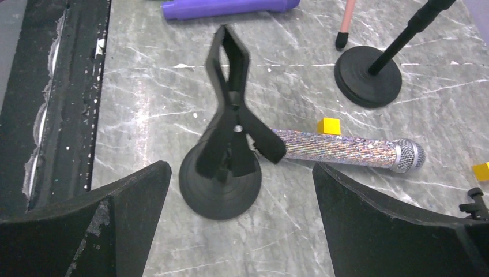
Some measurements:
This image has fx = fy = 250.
**Question:** Left of the end effector or right of it, where's the yellow cube at (328, 125)?
**Answer:** Confirmed: right.

**Question:** Distance between end-effector fingertips and the clip stand at (228, 196) in millimetres? A rough figure will do.
**Answer:** The gap is 184 millimeters.

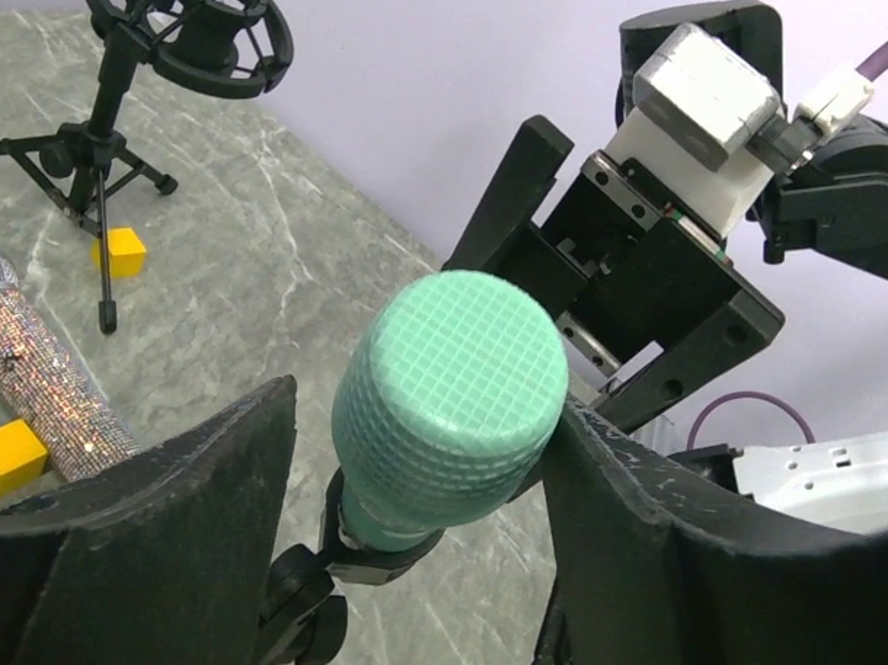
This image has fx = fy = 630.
**Question:** Left of the end effector or right of it, where's the yellow cube at (9, 454)?
**Answer:** Confirmed: left.

**Question:** Distance between end-effector fingertips and the black stand at (77, 152) in millimetres? A rough figure will do.
**Answer:** The gap is 371 millimeters.

